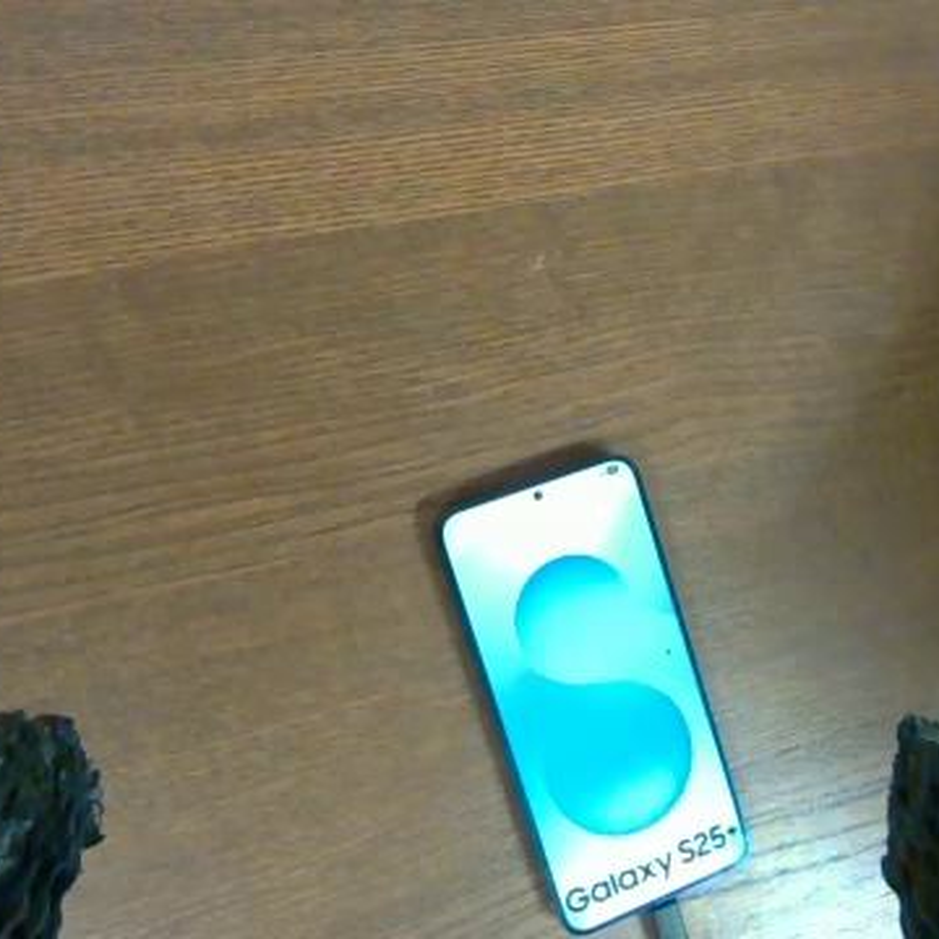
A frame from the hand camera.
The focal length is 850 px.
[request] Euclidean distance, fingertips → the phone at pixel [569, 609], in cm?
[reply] 20.2
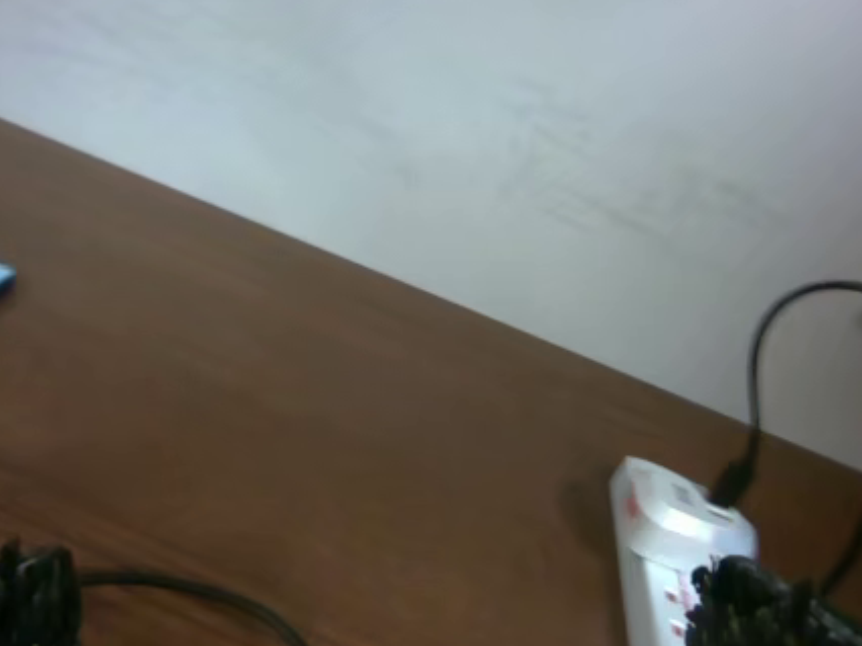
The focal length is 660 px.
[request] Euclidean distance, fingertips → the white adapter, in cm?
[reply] 30.5
